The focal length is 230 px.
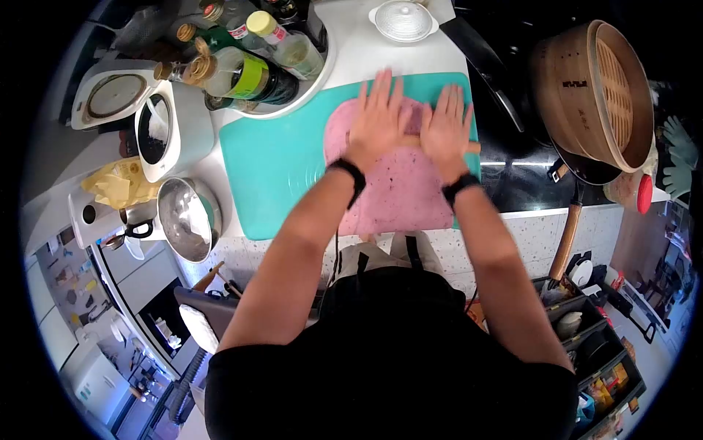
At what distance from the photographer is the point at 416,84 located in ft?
1.246

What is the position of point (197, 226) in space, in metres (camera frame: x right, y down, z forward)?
(-0.530, 0.022, 0.569)

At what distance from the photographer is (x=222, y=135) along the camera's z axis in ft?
1.524

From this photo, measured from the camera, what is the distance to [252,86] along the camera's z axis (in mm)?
260

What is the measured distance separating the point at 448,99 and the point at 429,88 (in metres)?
0.043

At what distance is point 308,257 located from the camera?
0.272 m

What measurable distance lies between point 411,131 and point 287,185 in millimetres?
300

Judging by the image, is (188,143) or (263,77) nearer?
(263,77)

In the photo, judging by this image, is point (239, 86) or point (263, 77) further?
point (263, 77)

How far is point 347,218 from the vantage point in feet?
1.699

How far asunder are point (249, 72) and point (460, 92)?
14.93 inches

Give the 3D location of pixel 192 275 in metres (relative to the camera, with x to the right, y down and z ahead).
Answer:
(-1.756, 0.572, 1.757)

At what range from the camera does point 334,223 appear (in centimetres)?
32.9

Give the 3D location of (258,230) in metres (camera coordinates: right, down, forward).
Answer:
(-0.278, 0.027, 0.543)

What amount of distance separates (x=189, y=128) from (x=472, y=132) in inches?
28.23

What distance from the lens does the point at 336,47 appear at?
375mm

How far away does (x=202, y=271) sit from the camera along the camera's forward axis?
1.718 meters

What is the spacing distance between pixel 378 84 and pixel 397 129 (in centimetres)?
9.4

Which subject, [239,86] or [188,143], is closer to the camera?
[239,86]

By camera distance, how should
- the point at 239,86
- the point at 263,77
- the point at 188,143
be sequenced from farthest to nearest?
the point at 188,143, the point at 263,77, the point at 239,86

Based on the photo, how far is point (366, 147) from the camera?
392 mm

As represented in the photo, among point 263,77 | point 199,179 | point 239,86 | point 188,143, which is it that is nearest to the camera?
point 239,86

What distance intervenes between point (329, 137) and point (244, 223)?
1.051 ft
